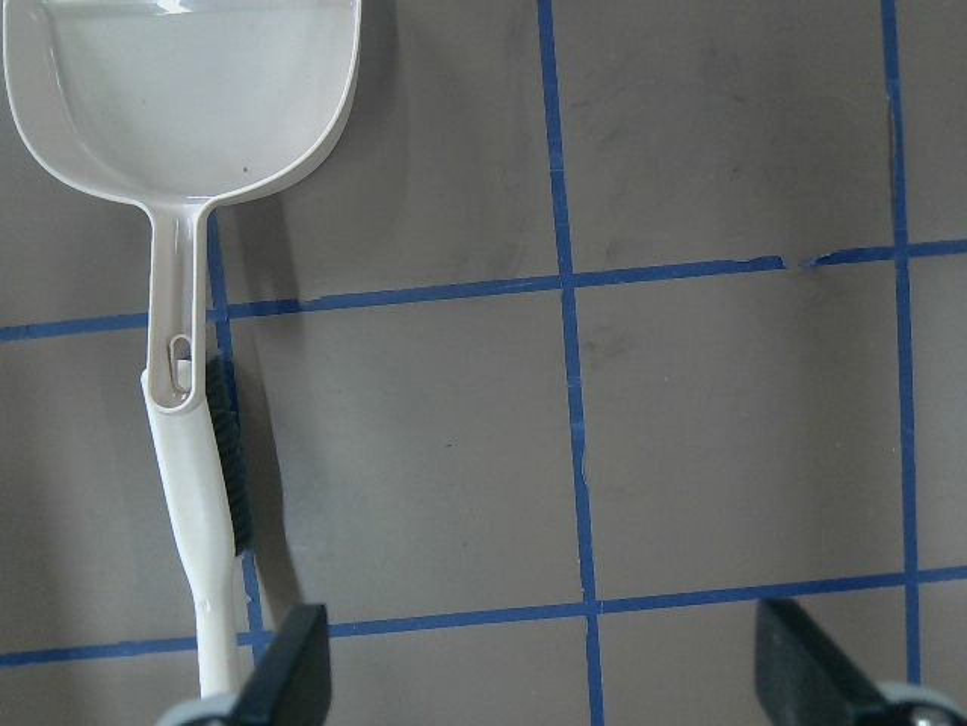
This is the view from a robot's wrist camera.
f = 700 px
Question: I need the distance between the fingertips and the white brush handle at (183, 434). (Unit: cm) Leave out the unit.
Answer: 35.2

